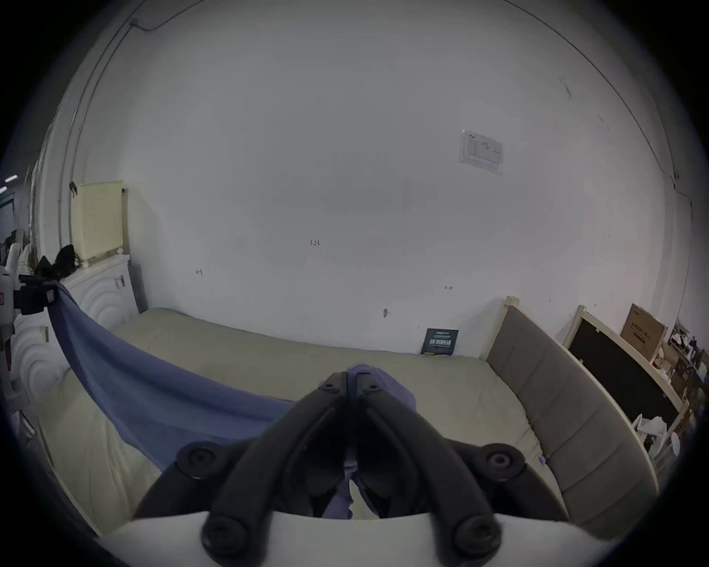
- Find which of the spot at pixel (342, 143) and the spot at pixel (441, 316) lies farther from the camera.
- I'd go with the spot at pixel (441, 316).
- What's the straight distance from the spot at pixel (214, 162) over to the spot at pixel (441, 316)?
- Straight line: 130.6 cm.
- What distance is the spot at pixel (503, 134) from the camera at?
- I'd estimate 64.1 cm.
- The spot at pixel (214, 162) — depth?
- Depth: 72.7 cm.
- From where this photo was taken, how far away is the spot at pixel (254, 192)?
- The camera is 78.0 cm from the spot at pixel (254, 192).
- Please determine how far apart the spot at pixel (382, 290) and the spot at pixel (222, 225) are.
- I get 79.3 cm.
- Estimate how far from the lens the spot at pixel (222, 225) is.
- Its depth is about 82.8 cm.
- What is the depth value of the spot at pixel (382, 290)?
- It's 90.9 cm away.
